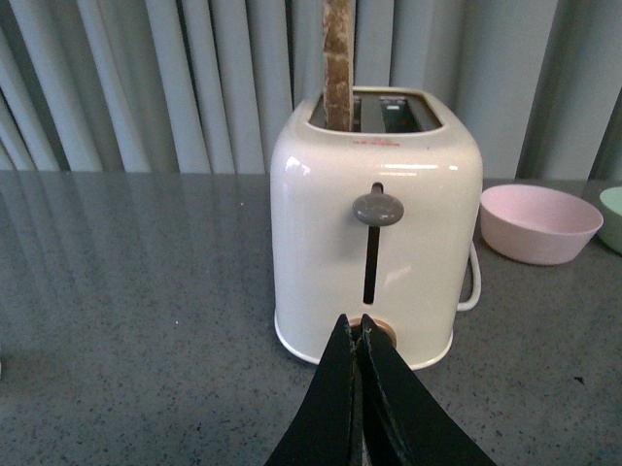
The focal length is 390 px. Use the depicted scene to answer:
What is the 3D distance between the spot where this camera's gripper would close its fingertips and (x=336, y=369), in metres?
0.03

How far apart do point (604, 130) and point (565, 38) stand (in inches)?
6.20

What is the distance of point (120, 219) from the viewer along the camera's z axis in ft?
1.61

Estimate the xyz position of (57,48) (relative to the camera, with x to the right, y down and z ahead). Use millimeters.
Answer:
(-358, -270, 545)

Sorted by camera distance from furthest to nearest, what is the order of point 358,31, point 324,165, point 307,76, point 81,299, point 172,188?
point 172,188 → point 307,76 → point 358,31 → point 81,299 → point 324,165

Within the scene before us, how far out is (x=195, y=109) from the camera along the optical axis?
0.57m

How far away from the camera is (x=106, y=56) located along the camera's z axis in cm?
52.7

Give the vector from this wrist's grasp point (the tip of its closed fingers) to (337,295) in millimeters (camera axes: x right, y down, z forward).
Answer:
(7, 13, 131)

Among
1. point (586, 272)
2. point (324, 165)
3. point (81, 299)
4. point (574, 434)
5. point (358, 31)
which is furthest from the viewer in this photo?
point (358, 31)

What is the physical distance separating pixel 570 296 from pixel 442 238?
217 mm

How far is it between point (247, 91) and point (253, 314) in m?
0.35

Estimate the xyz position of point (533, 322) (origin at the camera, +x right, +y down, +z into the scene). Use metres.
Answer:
(0.184, 0.070, 0.318)

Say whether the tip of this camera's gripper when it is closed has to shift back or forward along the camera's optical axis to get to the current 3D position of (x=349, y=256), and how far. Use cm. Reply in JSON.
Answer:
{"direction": "forward", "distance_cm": 11.7}

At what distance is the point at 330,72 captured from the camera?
24.5 cm

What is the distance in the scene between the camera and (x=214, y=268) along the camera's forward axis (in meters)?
0.39

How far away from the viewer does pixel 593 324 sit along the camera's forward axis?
315mm

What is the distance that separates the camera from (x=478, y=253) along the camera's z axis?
41.0cm

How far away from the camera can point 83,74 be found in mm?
569

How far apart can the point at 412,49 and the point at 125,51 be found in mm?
398

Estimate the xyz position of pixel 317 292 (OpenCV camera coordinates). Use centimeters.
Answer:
(0.4, 3.3, 23.6)

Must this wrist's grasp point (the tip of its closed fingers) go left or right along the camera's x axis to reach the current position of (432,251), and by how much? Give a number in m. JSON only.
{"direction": "right", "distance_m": 0.059}

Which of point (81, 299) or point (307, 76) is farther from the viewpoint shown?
point (307, 76)

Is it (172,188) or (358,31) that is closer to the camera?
(358,31)

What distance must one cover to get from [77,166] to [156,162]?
131mm

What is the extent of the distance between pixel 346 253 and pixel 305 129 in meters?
0.08

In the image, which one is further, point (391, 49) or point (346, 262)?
point (391, 49)

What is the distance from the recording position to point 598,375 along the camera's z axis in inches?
10.64
